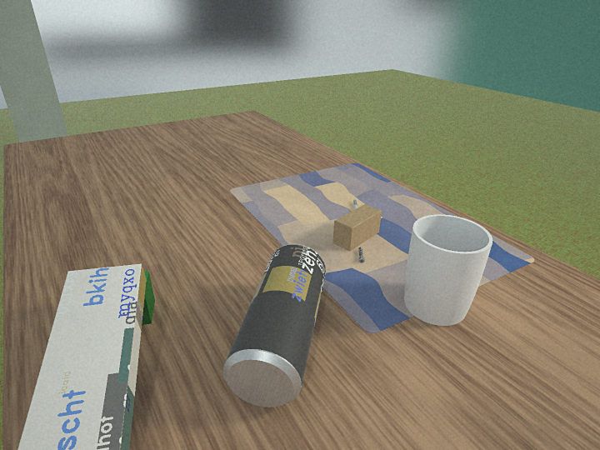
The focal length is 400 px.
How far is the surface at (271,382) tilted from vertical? 0°
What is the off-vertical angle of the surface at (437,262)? 0°
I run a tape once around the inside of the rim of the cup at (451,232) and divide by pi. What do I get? 5.7 cm
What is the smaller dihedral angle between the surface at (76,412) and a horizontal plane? 13°
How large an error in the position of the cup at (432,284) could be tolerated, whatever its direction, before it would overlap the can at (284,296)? 7.1 cm
